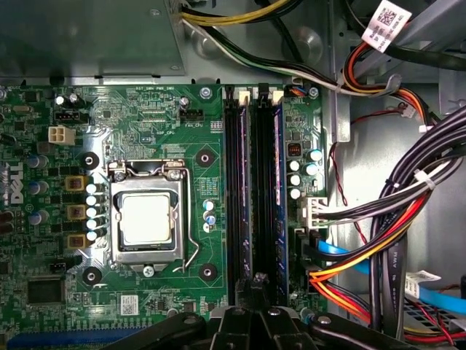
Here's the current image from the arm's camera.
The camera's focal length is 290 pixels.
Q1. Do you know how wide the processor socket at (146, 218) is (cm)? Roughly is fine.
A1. Somewhere near 3 cm.

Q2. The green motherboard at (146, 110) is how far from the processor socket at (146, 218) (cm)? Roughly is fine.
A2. 7 cm

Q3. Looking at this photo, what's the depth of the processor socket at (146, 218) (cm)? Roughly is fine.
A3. The camera is 18 cm from the processor socket at (146, 218).

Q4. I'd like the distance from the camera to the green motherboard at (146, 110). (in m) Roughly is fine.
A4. The camera is 0.19 m from the green motherboard at (146, 110).

